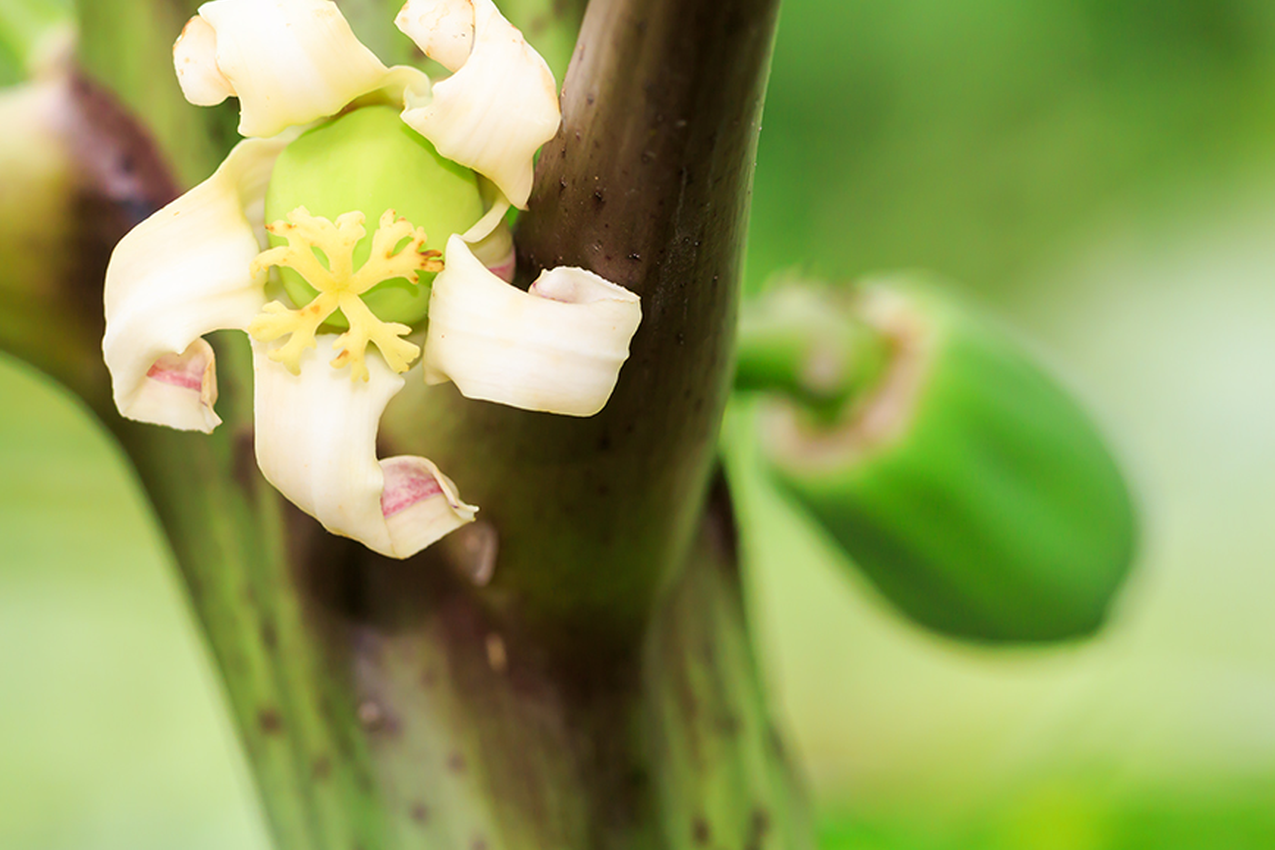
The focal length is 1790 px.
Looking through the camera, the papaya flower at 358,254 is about 17 cm away.
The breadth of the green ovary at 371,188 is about 2 cm.
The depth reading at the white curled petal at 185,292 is 17 cm.
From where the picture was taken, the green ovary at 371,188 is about 17 cm away.
